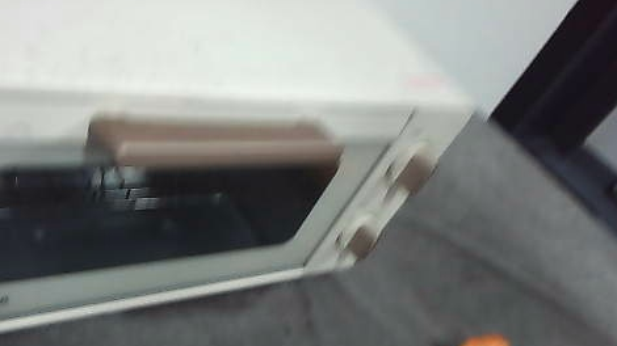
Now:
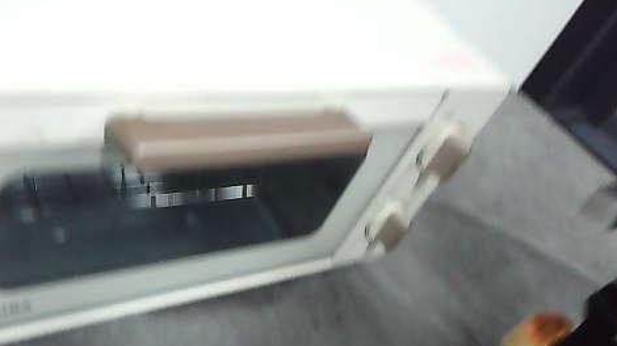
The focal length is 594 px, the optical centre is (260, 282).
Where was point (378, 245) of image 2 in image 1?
[349, 256]
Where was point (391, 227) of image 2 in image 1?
[361, 238]
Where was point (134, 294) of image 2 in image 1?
[110, 294]
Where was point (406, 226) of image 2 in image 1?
[375, 237]
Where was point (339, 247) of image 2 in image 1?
[311, 256]
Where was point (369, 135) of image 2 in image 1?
[340, 148]
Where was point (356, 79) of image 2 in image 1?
[329, 94]
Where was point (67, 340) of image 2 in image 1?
[42, 338]
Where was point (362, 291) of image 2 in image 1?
[333, 301]
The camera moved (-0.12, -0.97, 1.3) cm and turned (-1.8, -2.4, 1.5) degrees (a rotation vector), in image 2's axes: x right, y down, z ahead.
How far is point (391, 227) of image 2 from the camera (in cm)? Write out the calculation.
Same point in image 1: (361, 238)
Lens distortion: small
Corrected for the turn = (361, 238) rotated by (1.8, 2.4, -1.5) degrees = (386, 216)
Parallax in y = 216 - 227 = -11 px
Pixels from centre = 216 - 282 = -66 px
Depth = (focal length * move down - pixels from centre * move ahead) / parallax = (594 * (-0.97) - (-66) * 1.3) / (-11) = (-576.18 - (-85.8)) / (-11) = -490.38 / (-11) = 44.6 cm
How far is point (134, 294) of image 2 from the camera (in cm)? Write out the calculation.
Same point in image 1: (110, 294)
Lens distortion: small
Corrected for the turn = (110, 294) rotated by (1.8, 2.4, -1.5) degrees = (136, 279)
Parallax in y = 279 - 294 = -15 px
Pixels from centre = 279 - 282 = -3 px
Depth = (focal length * move down - pixels from centre * move ahead) / parallax = (594 * (-0.97) - (-3) * 1.3) / (-15) = (-576.18 - (-3.9)) / (-15) = -572.28 / (-15) = 38.2 cm
